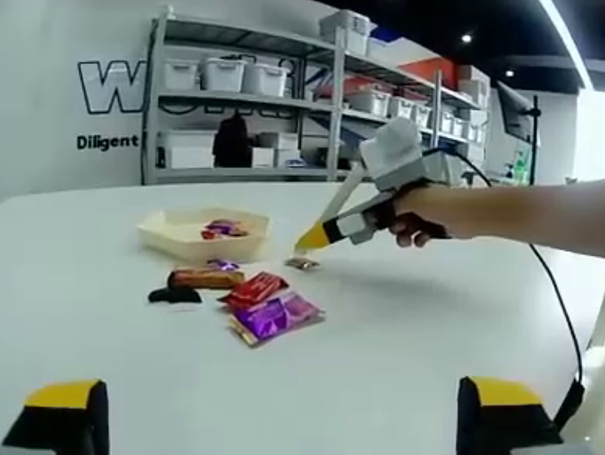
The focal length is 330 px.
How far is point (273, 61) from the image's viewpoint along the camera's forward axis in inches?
112.55

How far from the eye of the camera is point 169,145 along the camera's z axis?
2093 millimetres

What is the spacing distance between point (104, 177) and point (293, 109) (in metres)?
1.764

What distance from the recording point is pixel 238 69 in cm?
210.5

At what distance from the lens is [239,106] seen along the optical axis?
2654 mm

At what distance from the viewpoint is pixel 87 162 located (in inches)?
84.24

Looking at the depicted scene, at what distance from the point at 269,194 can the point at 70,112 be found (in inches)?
82.06

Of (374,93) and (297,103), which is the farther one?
(374,93)

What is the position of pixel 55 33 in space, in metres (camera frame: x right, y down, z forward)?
(-1.916, -1.584, 1.695)

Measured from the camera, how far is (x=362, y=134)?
3.422 meters

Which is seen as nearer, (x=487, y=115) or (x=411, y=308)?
(x=411, y=308)

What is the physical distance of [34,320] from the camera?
0.225m

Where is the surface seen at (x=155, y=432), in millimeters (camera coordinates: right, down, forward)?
(-84, 120, 150)

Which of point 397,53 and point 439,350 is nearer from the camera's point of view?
point 439,350

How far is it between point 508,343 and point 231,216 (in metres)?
0.478

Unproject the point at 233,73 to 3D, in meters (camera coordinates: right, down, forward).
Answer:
(-0.471, -1.090, 2.104)

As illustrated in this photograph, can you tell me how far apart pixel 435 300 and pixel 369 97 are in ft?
9.672

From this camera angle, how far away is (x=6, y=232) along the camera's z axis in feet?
1.480

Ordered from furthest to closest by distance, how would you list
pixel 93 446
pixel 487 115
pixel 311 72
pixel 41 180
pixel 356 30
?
pixel 487 115
pixel 311 72
pixel 356 30
pixel 41 180
pixel 93 446

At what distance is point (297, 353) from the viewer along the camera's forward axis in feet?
0.826

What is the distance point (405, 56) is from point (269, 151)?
2552 mm

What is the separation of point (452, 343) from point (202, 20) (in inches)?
95.60

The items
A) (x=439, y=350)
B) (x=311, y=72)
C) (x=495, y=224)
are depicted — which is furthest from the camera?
(x=311, y=72)
